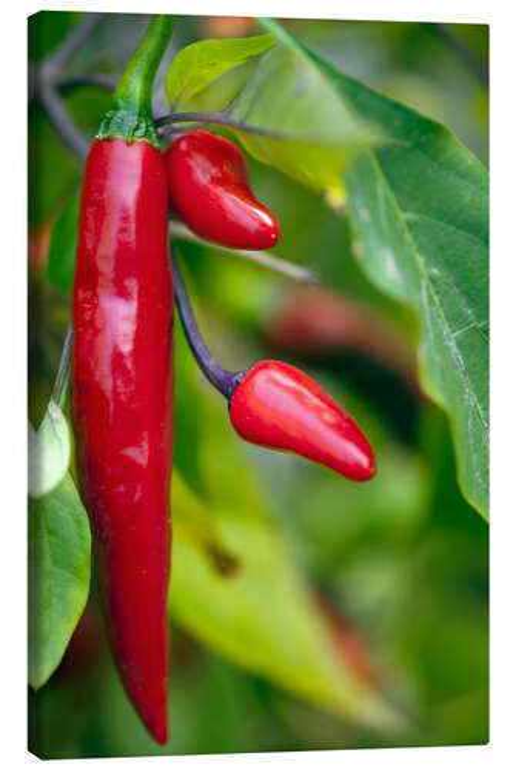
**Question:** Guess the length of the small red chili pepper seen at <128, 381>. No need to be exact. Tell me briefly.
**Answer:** 97 mm end to end.

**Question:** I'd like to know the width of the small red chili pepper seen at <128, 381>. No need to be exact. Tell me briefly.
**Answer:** It measures about 13 mm.

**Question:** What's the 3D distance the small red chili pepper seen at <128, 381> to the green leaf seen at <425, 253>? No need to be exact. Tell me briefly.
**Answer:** My estimate is 47 mm.

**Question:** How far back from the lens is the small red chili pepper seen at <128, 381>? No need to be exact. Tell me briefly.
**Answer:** It's about 260 mm away.

